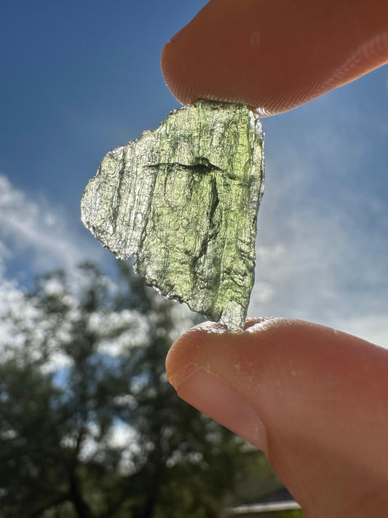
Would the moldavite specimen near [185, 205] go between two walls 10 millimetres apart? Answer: No.
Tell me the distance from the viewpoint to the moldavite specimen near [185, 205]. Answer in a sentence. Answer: I'd estimate 91 millimetres.
